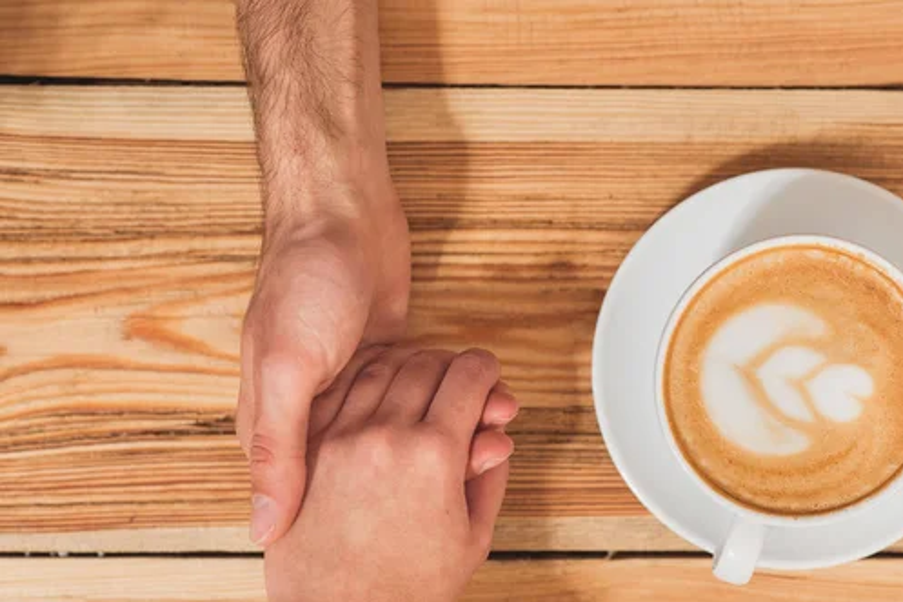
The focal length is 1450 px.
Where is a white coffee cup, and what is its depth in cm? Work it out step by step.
Pixel: (749, 519)
Endpoints: (727, 581), (873, 253)
Apparent size = sqrt((873 - 727)^2 + (581 - 253)^2) = 359 px
True size: about 12.9 cm
Distance from the camera = focal length * true size / apparent size = 1450 * 12.9 / 359 = 52.1 cm
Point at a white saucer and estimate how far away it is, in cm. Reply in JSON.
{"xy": [734, 231], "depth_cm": 55.8}
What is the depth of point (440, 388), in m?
0.547
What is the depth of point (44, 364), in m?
0.597
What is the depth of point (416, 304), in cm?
59.4
